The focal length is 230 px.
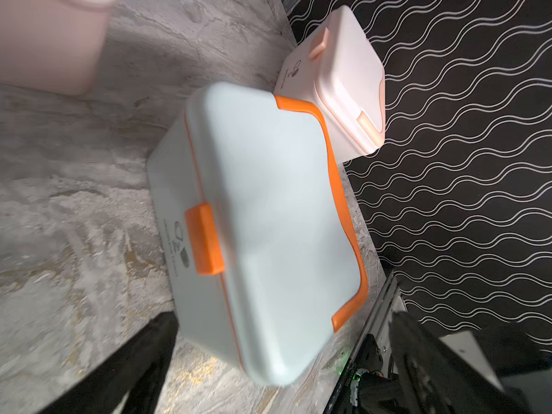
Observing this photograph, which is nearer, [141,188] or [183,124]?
[183,124]

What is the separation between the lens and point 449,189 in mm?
478

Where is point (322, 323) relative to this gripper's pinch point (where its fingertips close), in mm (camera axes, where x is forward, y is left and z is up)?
(89, -33, -40)

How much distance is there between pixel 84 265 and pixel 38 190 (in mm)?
71

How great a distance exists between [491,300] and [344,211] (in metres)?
0.515

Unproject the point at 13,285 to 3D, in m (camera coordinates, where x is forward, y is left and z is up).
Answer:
(0.190, 0.202, -0.057)

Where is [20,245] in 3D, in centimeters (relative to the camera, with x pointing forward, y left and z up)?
(19.5, 20.4, -2.9)

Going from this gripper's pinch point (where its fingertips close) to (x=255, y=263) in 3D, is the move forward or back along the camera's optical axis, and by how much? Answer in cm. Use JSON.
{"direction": "forward", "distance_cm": 5.8}

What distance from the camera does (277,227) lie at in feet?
0.570

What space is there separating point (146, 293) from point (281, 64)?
45.6cm

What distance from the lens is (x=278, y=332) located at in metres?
0.158

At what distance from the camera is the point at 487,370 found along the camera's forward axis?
160mm

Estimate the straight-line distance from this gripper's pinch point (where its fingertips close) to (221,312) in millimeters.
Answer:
86

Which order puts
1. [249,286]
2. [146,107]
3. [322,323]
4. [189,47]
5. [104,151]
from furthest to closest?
[189,47] > [146,107] > [104,151] > [322,323] > [249,286]

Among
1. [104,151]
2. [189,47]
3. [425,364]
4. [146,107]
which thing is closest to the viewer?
[425,364]

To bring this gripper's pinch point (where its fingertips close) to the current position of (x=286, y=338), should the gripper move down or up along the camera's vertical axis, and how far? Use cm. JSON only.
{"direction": "down", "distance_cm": 3.7}

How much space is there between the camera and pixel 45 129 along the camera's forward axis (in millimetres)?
216

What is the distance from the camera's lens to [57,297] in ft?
0.670

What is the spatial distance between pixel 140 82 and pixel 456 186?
58.1 centimetres

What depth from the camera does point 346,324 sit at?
1.508 feet

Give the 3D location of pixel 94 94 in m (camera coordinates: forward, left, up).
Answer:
(0.246, 0.190, 0.111)

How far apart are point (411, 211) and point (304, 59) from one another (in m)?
0.410

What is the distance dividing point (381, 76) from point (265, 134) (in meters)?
0.360

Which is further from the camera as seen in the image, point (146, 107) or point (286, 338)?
point (146, 107)

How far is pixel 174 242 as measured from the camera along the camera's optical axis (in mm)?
225

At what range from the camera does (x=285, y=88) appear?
390mm

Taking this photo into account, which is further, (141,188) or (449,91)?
(449,91)
